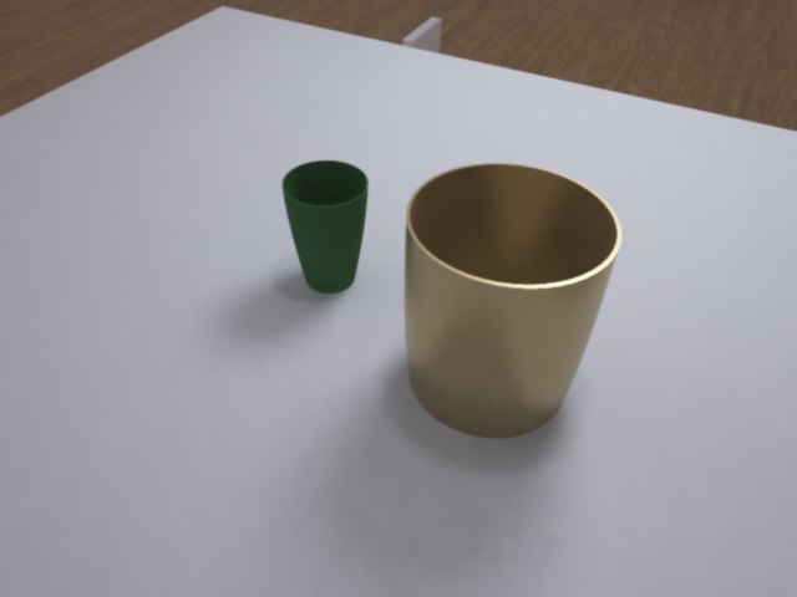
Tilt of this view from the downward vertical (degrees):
48°
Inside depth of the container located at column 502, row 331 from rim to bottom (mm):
124 millimetres
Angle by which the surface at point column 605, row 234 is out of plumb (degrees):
0°
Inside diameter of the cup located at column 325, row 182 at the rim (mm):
59 millimetres
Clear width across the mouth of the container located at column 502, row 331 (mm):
117 millimetres
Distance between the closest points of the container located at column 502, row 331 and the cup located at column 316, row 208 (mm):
63 millimetres
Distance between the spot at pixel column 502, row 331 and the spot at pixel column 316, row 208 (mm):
171 millimetres
